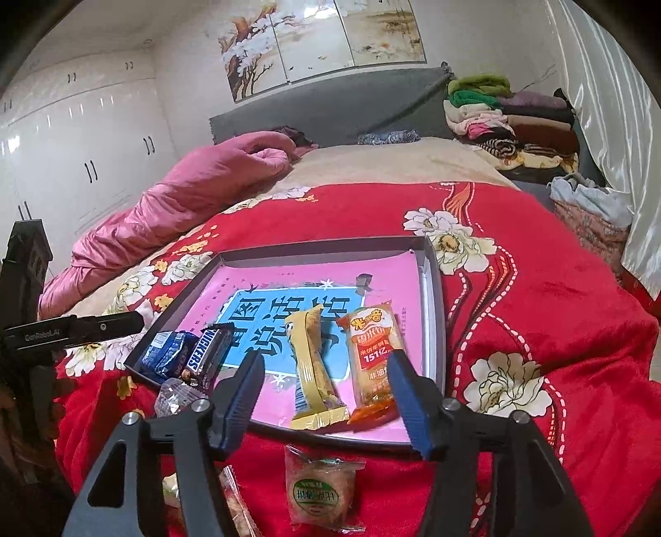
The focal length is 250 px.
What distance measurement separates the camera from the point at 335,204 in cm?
50.4

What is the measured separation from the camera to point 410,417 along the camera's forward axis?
0.078m

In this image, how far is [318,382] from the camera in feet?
0.526

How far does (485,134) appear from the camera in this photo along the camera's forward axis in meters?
1.051

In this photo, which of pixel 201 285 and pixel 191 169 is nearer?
pixel 201 285

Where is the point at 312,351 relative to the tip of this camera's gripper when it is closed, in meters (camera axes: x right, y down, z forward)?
(-0.012, 0.008, 0.050)

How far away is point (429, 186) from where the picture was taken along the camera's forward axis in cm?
51.4

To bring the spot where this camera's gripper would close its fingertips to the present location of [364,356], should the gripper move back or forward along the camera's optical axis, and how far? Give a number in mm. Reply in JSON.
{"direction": "forward", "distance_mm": 39}

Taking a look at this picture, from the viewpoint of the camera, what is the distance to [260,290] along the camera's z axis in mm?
309

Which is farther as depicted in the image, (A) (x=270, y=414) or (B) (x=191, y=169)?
(B) (x=191, y=169)

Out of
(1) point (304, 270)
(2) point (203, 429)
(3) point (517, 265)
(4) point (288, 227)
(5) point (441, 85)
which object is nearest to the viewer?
(2) point (203, 429)

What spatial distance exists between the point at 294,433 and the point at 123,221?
91.7 centimetres

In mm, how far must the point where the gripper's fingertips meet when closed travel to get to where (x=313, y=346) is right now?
57

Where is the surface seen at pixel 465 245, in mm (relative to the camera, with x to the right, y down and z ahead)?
(173, -54, 284)

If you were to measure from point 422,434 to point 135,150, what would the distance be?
118.42 inches

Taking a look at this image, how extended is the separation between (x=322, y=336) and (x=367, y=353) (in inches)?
2.57

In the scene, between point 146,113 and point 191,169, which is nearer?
point 191,169

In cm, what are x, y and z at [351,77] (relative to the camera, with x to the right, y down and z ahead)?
(19.0, -168.0, 148.2)

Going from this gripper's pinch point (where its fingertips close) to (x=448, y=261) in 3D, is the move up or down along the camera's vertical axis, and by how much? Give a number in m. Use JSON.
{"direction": "up", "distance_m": 0.068}

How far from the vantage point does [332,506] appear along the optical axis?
97 millimetres

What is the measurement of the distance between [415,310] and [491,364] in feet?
0.281

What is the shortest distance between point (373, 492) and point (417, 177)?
698 millimetres

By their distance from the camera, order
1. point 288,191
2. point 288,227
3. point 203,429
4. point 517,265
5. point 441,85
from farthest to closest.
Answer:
point 441,85
point 288,191
point 288,227
point 517,265
point 203,429

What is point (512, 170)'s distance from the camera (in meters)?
1.022

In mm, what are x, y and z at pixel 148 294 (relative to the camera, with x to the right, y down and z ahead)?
(-286, 9, 334)

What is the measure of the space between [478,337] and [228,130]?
254.6cm

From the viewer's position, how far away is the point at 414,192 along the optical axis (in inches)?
19.16
